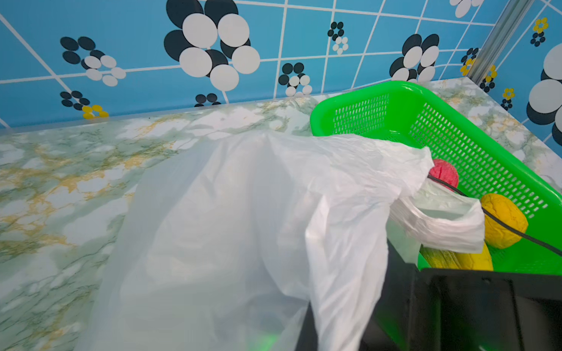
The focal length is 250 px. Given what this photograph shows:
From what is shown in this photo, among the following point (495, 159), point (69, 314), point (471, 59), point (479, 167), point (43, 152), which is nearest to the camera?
point (69, 314)

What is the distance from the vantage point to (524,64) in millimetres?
559

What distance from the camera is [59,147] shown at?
0.465 m

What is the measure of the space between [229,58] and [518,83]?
2.415 ft

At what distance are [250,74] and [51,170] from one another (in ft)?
1.150

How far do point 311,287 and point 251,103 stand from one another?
508 millimetres

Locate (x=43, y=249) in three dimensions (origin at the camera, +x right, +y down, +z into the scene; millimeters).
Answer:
(-285, 83, 368)

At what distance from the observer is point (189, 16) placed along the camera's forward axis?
0.444 m

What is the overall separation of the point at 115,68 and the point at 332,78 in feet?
1.387

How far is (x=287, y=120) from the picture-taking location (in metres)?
0.522

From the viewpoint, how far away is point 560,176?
44.8 cm

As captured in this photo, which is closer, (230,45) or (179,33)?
(179,33)

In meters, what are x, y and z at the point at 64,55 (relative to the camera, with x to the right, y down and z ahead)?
(-0.332, -0.177, 0.451)

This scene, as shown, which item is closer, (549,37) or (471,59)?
(549,37)

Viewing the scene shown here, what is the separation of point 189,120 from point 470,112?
637 millimetres

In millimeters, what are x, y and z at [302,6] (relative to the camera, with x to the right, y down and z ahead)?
(42, -298, 466)

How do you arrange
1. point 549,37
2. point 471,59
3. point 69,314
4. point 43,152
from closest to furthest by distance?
point 69,314, point 43,152, point 549,37, point 471,59

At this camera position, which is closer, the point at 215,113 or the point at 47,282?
the point at 47,282

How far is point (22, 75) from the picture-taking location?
461 millimetres

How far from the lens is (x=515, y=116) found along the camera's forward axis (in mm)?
604

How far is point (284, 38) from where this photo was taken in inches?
19.78

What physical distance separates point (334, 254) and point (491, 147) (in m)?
0.429

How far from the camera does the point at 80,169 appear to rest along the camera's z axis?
440mm
